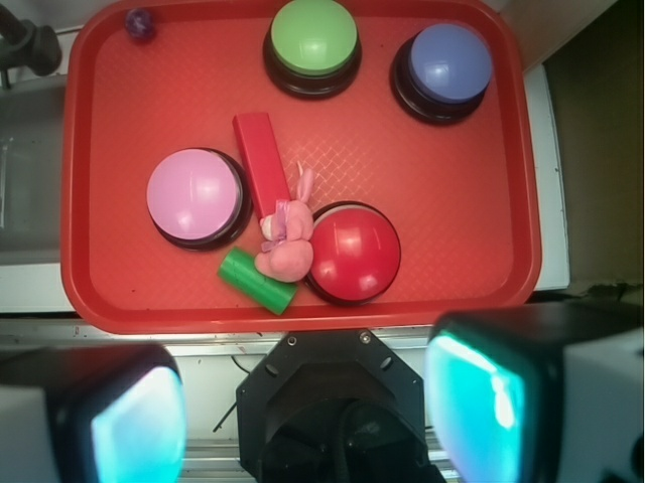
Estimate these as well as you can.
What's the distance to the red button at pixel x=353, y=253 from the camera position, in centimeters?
about 25.1 cm
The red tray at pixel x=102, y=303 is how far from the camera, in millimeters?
about 274 mm
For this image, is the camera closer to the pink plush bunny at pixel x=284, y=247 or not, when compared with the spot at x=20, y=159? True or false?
true
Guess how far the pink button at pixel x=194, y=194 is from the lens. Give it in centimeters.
about 25.1 cm
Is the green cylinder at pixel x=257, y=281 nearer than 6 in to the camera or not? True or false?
false
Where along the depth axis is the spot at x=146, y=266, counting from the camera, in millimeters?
about 282 mm
